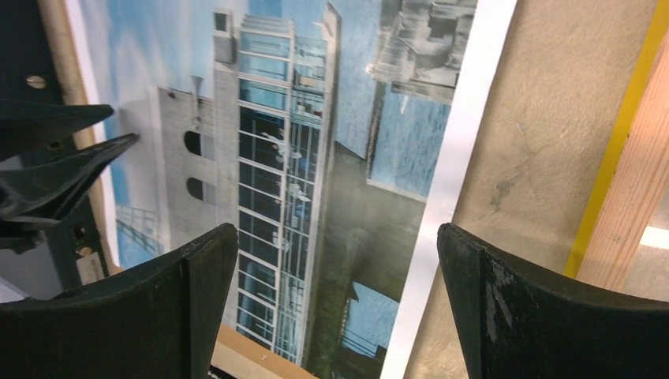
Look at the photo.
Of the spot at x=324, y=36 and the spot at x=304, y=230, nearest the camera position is the spot at x=324, y=36.
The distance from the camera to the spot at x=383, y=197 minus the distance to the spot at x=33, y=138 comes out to -0.028 m.
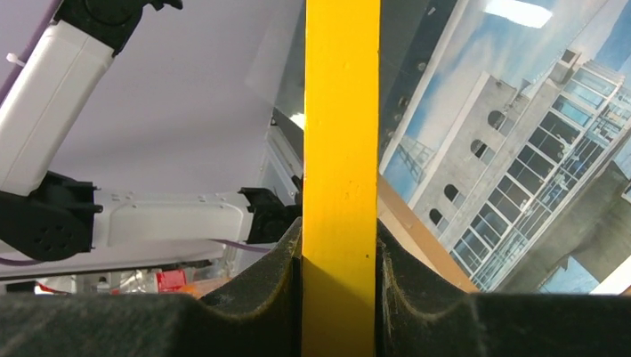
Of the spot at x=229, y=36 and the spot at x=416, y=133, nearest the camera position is the spot at x=416, y=133.
